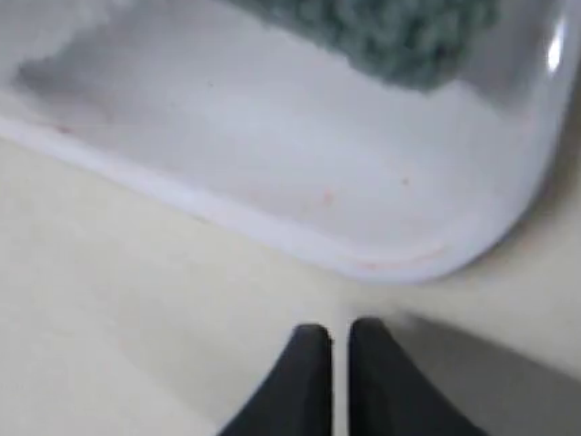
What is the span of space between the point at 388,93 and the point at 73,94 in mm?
92

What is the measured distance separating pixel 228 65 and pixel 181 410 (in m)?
0.09

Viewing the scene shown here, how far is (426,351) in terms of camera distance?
121mm

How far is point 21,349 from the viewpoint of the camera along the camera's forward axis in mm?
211

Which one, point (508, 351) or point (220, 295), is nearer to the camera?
point (508, 351)

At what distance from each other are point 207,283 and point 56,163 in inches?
2.51

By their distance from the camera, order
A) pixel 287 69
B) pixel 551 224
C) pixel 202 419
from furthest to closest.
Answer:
pixel 202 419 → pixel 287 69 → pixel 551 224

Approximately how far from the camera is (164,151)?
0.16 m

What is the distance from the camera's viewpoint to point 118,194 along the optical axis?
172 mm

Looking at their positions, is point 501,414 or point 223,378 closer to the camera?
point 501,414

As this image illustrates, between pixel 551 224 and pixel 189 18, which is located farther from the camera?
pixel 189 18

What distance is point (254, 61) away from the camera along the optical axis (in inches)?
5.50

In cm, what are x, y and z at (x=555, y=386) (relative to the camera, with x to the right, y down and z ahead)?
(4.3, 2.7, 10.7)

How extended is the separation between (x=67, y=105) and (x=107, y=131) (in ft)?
0.06

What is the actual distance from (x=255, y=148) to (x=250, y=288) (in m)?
0.03

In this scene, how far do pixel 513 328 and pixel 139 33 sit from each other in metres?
0.11

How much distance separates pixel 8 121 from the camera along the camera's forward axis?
0.640 ft

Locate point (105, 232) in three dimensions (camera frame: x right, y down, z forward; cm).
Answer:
(-4.9, 0.4, 17.8)

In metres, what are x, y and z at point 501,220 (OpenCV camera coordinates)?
(0.035, 0.000, 0.109)

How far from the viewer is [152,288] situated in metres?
0.17

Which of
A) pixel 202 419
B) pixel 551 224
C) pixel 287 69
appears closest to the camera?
pixel 551 224

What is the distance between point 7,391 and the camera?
0.722 ft

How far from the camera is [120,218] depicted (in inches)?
6.81
